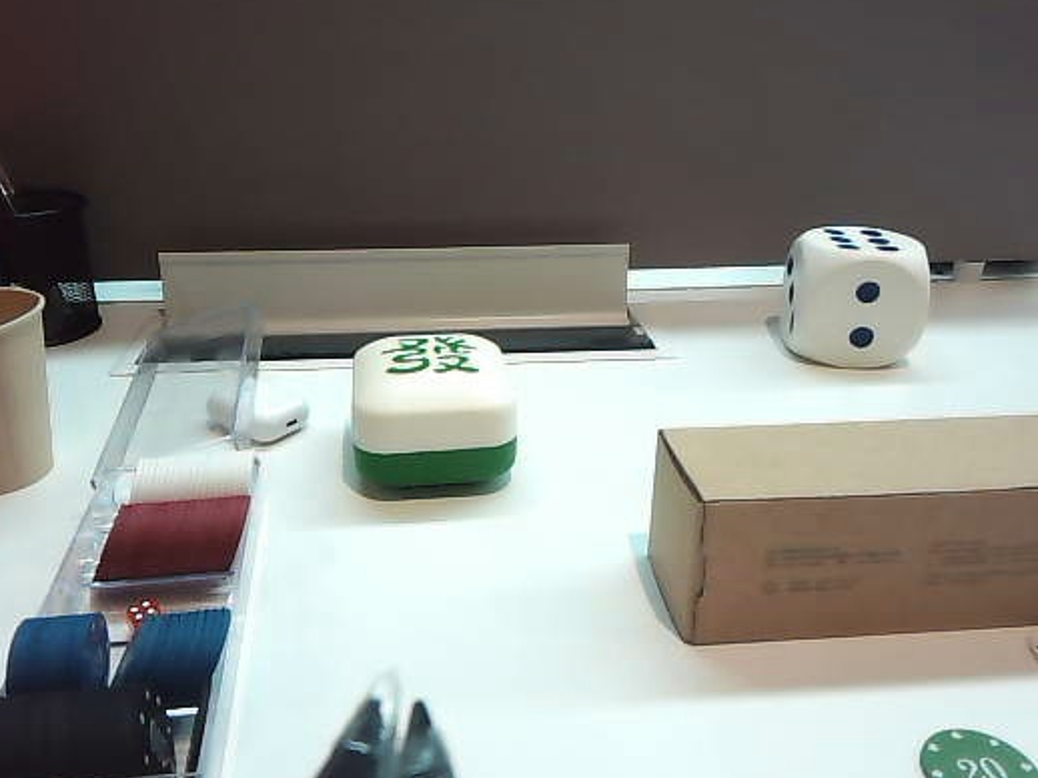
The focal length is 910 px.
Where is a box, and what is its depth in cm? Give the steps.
Location: (946, 522)
Edge pixels: (874, 421), (882, 632)
Span in pixels = √((882 − 874)² + (632 − 421)²) = 211 px
Actual span ≈ 8.9 cm
Depth = focal length × actual span ÷ span in pixels = 910 × 8.9 ÷ 211 = 38.4 cm
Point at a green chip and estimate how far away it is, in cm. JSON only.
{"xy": [980, 772], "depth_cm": 30.7}
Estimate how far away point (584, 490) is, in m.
0.479
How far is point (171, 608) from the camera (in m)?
0.371
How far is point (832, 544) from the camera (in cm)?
35.6
